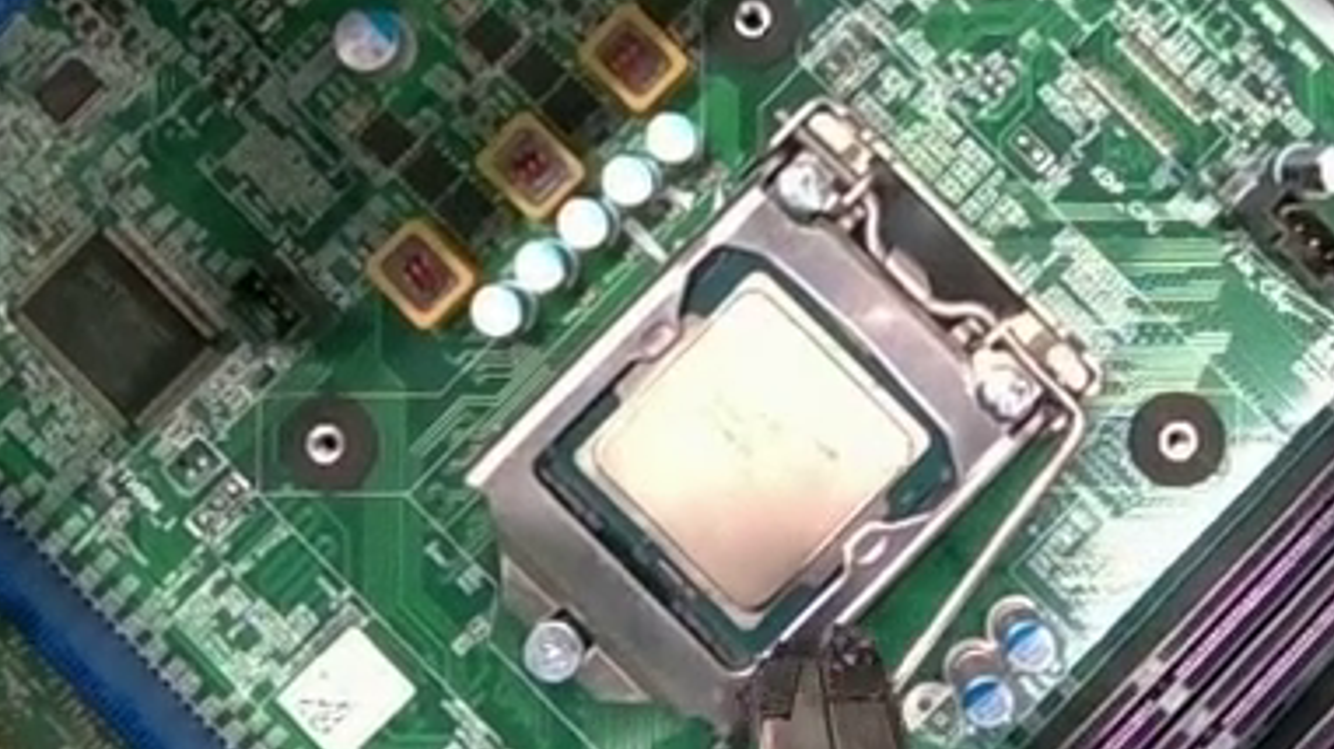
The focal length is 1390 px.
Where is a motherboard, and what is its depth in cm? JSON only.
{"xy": [652, 180], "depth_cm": 17.0}
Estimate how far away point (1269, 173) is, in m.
0.18
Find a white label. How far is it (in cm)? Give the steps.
Pixel: (341, 701)
Endpoints: (308, 735), (384, 658)
Apparent size = sqrt((384 - 308)**2 + (735 - 658)**2) = 108 px
Actual size ~ 1.3 cm
Depth = focal length * actual size / apparent size = 1390 * 1.3 / 108 = 16.7 cm
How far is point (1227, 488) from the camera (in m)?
0.17
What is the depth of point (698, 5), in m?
0.18
